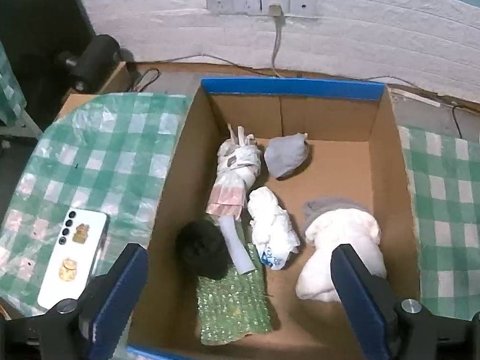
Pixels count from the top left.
What is the position of the white phone expressed in the camera frame? Axes: x right, y up, z backward. Answer in inches.
(-8.9, -4.8, -13.4)
What are the camera-frame x, y, z coordinates of the grey pouch, in inches? The axes are x right, y up, z backward.
(2.3, 0.6, -13.6)
Can you work out the 3D position of the black fuzzy ball relative to the camera? Please use x right, y up, z backward and give the numbers in inches.
(-1.4, -3.3, -11.3)
